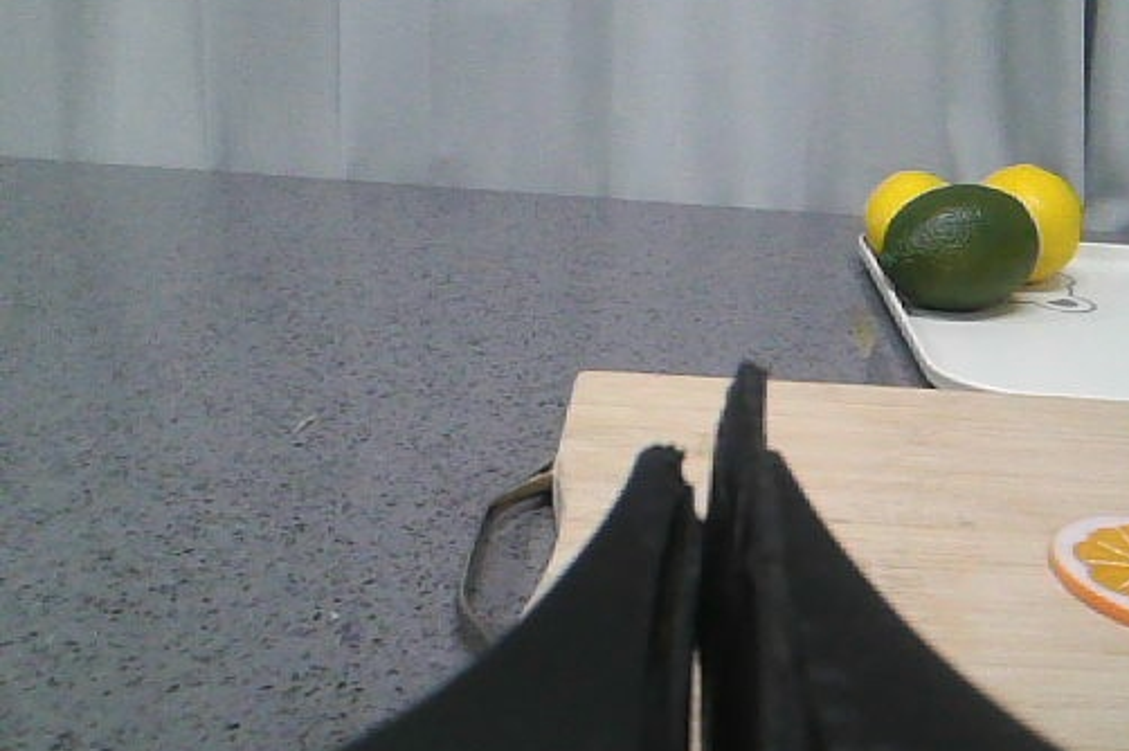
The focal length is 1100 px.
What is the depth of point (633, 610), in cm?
8.4
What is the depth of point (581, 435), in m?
0.365
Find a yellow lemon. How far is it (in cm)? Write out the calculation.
Location: (1051, 201)
Opposite edges: (1020, 165), (1066, 265)
Apparent span = √((1066 − 1020)² + (265 − 165)²) = 110 px
Actual span ≈ 6.3 cm
Distance = focal length × actual span ÷ apparent span = 1100 × 6.3 ÷ 110 = 63.0 cm
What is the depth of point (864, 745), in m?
0.066
